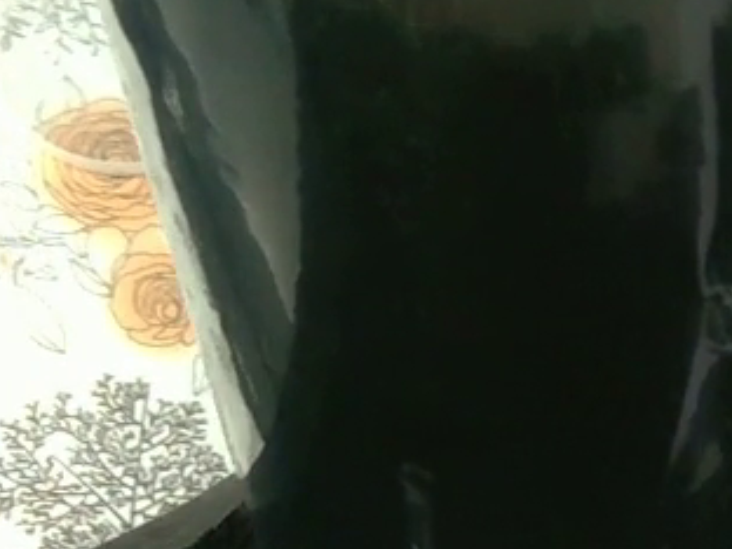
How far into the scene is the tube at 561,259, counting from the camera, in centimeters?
Depth: 5.9 cm.
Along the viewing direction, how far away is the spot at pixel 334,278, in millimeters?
Close to 65 mm.
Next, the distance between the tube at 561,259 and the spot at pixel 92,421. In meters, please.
Roughly 0.231 m.
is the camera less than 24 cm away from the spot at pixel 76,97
No
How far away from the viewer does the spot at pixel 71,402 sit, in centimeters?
I'd estimate 27.4 cm.
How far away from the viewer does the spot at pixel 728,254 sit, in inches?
Somewhere near 2.3 in.
